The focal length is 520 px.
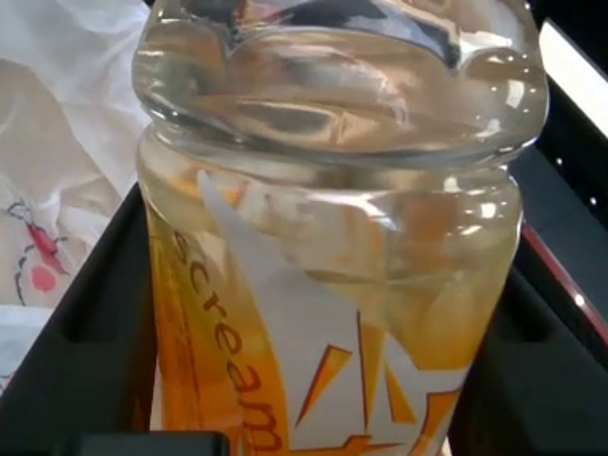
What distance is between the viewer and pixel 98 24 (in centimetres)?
37.7

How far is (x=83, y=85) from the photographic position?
0.400 meters

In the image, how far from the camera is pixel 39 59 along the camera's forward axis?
0.379 m

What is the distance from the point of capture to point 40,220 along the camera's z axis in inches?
13.76

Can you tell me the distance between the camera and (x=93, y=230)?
39.5cm

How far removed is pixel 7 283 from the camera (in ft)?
0.930

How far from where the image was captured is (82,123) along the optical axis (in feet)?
1.348
